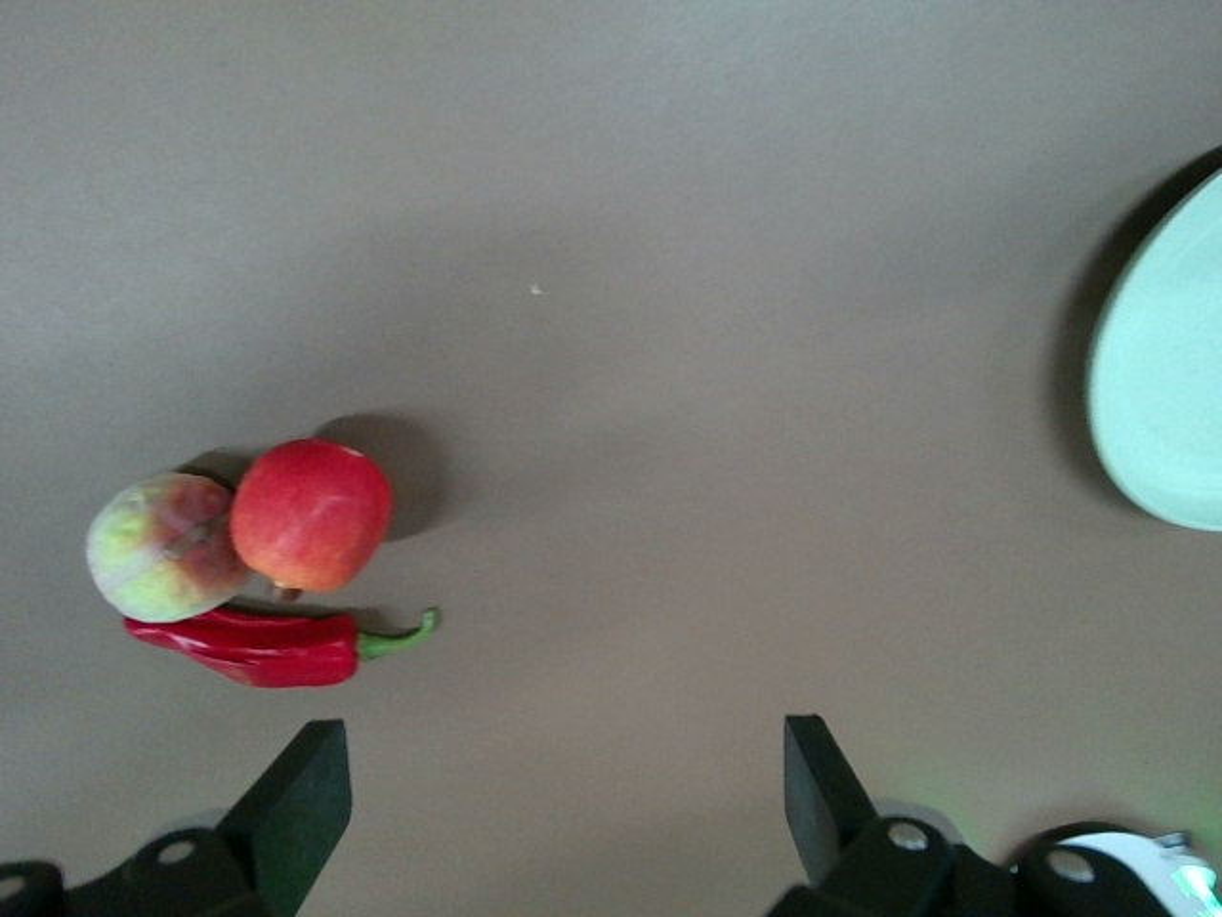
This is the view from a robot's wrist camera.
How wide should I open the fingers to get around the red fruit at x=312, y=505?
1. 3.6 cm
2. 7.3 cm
2. 7.3 cm

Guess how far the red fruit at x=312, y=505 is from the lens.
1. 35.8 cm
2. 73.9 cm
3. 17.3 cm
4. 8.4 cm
1. 35.8 cm

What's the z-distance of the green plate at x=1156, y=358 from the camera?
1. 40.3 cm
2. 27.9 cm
1. 40.3 cm

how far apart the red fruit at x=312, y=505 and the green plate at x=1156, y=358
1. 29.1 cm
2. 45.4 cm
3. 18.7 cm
2. 45.4 cm

